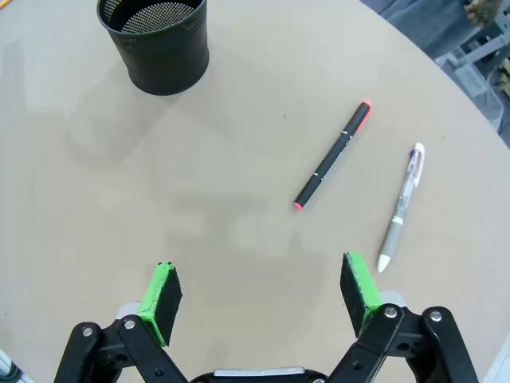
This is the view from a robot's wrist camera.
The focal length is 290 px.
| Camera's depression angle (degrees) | 80° |
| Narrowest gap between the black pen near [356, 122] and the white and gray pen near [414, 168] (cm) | 6.5 cm |
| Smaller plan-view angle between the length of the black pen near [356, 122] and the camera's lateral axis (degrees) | 53° |
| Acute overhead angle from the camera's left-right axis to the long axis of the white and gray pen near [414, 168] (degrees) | 64° |
